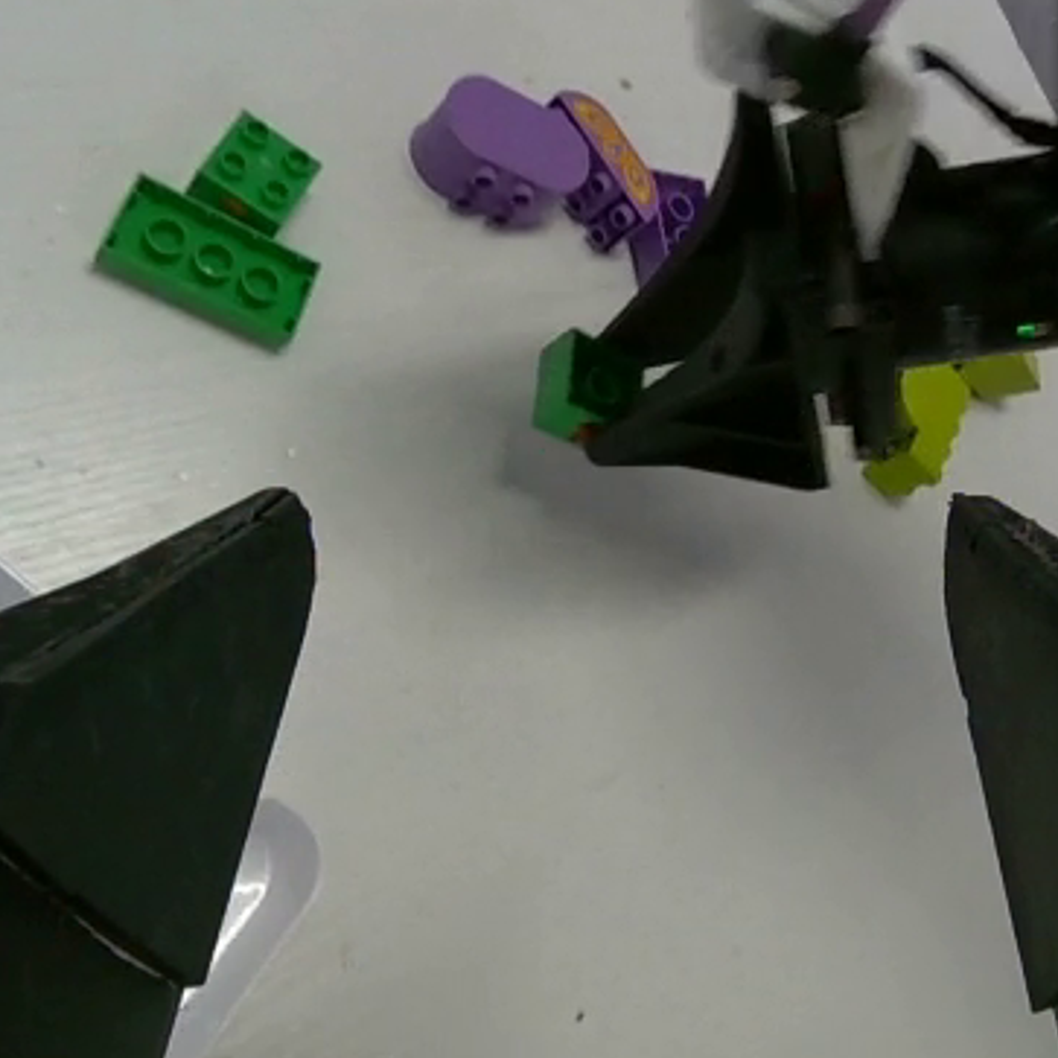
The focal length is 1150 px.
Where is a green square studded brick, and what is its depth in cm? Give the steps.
Position in the image: (584, 380)
Opposite edges: (556, 435), (605, 346)
Size in the image = sqrt((605 - 556)**2 + (435 - 346)**2) = 102 px
Physical size ~ 3.5 cm
Distance = focal length * physical size / size in the image = 1150 * 3.5 / 102 = 39.5 cm
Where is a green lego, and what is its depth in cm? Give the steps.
Position in the image: (170, 246)
Opposite edges: (115, 218), (300, 311)
Size in the image = sqrt((300 - 115)**2 + (311 - 218)**2) = 207 px
Physical size ~ 6.3 cm
Distance = focal length * physical size / size in the image = 1150 * 6.3 / 207 = 35.0 cm
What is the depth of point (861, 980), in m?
0.430
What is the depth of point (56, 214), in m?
0.354
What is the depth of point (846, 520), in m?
0.518
